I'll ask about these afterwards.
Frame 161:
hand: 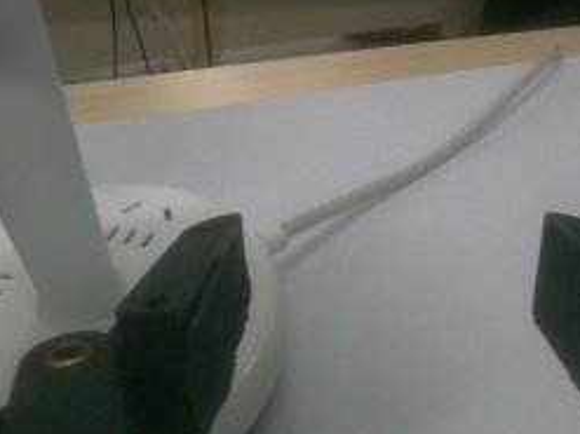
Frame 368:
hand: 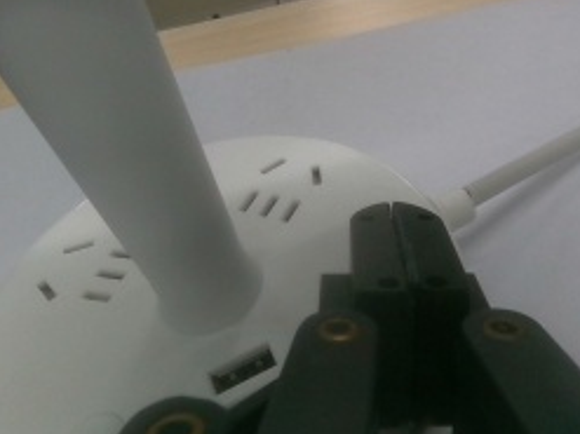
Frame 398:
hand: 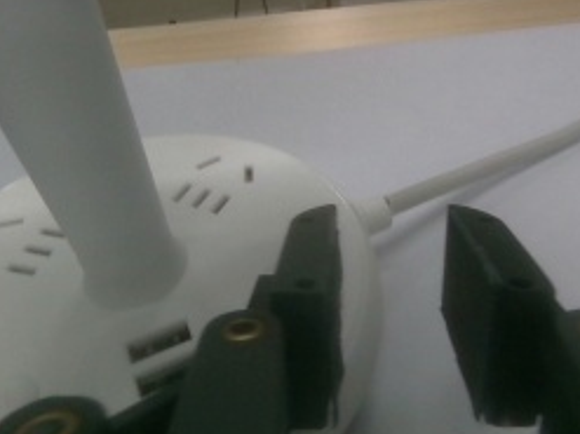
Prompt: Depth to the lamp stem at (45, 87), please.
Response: about 86 mm

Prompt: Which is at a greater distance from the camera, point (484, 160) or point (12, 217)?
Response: point (484, 160)

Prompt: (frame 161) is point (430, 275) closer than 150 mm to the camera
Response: nope

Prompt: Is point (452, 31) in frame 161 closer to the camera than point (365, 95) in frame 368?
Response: nope

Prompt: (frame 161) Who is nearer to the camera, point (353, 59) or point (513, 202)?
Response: point (513, 202)

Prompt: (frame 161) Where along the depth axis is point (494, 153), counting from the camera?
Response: about 271 mm

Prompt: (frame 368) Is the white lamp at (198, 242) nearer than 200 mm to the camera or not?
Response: yep

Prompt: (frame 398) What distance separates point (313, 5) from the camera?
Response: about 1325 mm

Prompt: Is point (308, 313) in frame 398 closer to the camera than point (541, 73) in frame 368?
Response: yep

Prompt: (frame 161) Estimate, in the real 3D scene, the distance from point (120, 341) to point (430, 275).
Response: about 153 mm

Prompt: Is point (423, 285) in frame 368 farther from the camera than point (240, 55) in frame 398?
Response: nope

